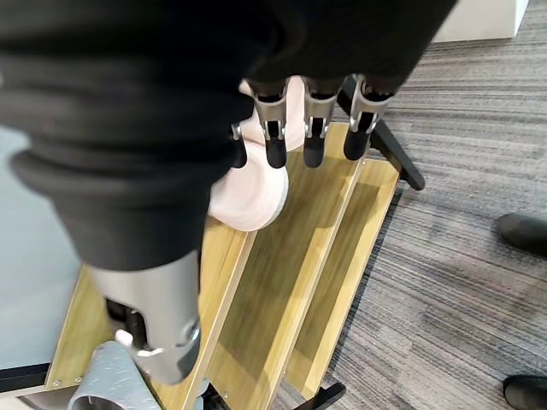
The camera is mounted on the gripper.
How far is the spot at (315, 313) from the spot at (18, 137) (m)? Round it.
Approximately 0.55 meters
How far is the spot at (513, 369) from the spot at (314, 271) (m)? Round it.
Approximately 0.38 meters
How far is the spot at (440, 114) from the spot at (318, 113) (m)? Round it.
Approximately 0.60 meters
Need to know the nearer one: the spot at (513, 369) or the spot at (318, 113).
The spot at (318, 113)
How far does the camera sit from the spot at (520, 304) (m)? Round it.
Approximately 0.45 meters
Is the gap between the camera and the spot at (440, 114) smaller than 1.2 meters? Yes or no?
Yes
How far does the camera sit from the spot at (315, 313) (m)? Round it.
Approximately 0.57 meters
